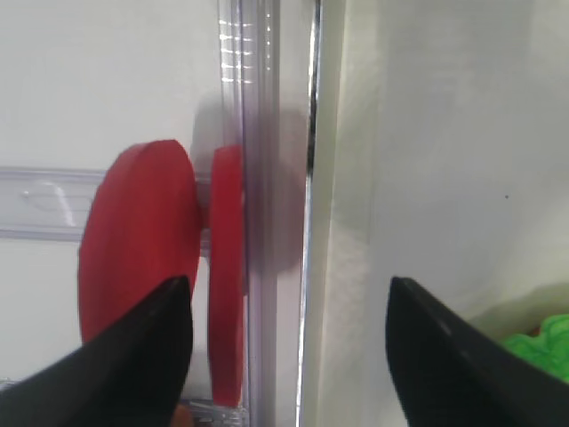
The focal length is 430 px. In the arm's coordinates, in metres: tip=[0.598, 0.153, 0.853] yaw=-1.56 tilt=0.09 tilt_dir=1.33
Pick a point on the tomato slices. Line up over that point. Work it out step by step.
Tomato slices: at (142, 249)
Where the gripper would land: (300, 205)
Error right in the image ≈ -0.043 m
Error up in the image ≈ 0.010 m, after correcting for the viewing angle (in raw pixels, the point is below the landing spot)
Image right, in the arm's axes = (cos(yaw), sin(yaw)) = (cos(-1.56), sin(-1.56)) = (0.011, -1.000)
Image up, in the arm's axes = (-sin(yaw), cos(yaw)) = (1.000, 0.011)
Move = error right · image right + error up · image up = -0.043 · (0.011, -1.000) + 0.010 · (1.000, 0.011) = (0.010, 0.043) m
Target = tip + move = (0.598, 0.153) + (0.010, 0.043) = (0.608, 0.196) m
Distance to move = √(0.010² + 0.043²) = 0.044 m
Lined up already (within 0.02 m)? 0.044 ≥ 0.02, so no
